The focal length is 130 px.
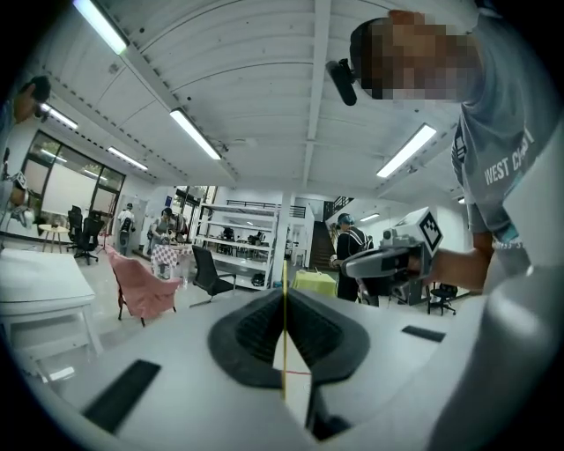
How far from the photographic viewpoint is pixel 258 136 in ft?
6.420

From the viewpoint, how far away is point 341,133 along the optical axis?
1647mm

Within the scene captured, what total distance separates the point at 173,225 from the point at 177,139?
4.098 metres

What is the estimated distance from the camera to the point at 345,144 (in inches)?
72.42

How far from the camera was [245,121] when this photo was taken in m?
1.643

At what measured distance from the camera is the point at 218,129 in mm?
1767

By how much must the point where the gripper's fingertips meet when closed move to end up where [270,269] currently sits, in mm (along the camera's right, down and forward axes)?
(-271, 964, 2811)

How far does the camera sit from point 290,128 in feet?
5.626

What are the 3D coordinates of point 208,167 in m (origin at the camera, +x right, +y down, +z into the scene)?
(-1.893, -1.446, 3.001)

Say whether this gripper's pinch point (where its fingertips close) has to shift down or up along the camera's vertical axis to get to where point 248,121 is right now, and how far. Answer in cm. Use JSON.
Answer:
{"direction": "up", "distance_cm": 155.9}

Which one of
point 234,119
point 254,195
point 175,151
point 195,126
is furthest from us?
point 254,195

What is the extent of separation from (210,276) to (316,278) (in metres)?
1.541

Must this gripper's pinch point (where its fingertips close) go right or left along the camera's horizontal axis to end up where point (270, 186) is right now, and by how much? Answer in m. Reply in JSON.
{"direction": "left", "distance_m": 0.303}

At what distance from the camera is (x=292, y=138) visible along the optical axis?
1.929 meters

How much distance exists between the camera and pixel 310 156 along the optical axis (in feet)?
6.742

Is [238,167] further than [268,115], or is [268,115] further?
[238,167]

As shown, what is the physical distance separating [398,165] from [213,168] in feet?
12.553

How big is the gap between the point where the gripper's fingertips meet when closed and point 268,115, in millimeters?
2094

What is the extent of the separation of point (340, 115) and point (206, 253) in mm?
2376

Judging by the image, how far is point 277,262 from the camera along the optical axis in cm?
299.5

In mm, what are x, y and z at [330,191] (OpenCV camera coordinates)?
(1188, -823, 3188)

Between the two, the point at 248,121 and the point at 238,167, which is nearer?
the point at 248,121

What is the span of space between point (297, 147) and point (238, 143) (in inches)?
41.78

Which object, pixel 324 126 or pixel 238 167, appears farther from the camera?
pixel 238 167

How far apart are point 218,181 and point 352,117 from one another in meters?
3.469

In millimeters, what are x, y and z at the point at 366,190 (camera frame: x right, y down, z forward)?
(2183, -881, 3102)

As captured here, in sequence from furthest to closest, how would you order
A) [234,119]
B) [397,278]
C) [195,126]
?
1. [234,119]
2. [195,126]
3. [397,278]
